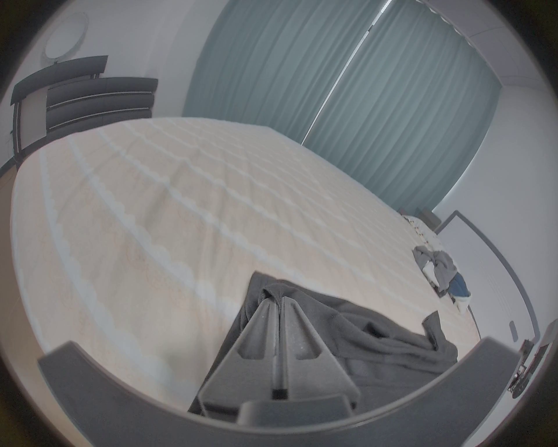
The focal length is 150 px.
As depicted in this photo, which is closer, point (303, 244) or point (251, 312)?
point (251, 312)

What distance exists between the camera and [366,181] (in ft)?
4.581

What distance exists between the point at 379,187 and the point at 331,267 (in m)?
1.591

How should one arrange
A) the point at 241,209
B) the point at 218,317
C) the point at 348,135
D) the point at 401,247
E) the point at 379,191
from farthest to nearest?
the point at 379,191 > the point at 348,135 > the point at 401,247 > the point at 241,209 > the point at 218,317

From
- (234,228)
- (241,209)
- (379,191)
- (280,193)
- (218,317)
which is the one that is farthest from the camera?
(379,191)

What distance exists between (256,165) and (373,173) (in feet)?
4.751

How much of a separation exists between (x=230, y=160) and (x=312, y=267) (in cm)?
29.4

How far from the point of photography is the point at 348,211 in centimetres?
44.6

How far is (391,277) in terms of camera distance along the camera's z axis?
0.285 metres

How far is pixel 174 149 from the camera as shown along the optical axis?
0.264m

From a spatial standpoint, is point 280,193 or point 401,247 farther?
point 401,247

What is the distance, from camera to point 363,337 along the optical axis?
0.130 meters

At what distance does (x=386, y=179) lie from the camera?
1327 mm

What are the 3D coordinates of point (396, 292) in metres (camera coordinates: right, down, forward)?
(0.256, 0.150, 0.255)

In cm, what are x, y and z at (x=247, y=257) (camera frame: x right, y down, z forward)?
(-3.6, 4.0, 16.9)

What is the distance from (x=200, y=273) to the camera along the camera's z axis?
0.131 meters

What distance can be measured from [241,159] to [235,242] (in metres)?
0.269

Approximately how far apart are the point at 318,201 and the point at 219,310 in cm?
34.1

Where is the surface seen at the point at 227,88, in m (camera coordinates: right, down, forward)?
(-0.554, -1.475, 1.259)

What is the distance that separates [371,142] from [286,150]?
1.081 m

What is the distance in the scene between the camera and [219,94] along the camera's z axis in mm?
1313

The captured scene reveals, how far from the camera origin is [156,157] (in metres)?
0.218

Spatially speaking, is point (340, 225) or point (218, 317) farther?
point (340, 225)
